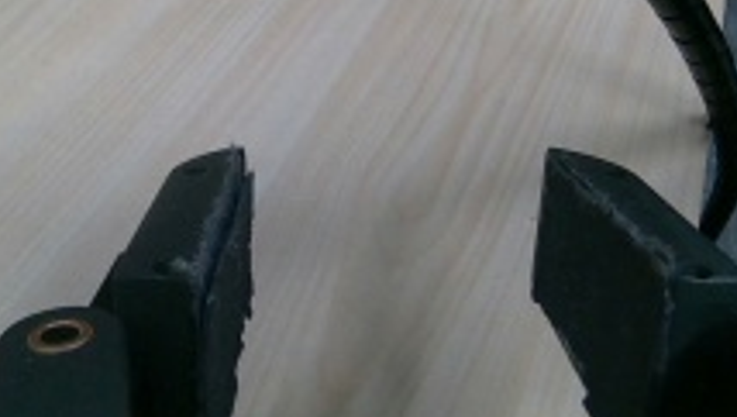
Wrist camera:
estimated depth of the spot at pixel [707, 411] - 78 mm.
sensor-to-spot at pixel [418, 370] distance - 166 mm.
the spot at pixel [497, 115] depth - 217 mm.
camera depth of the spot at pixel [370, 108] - 211 mm.
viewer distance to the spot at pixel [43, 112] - 192 mm.
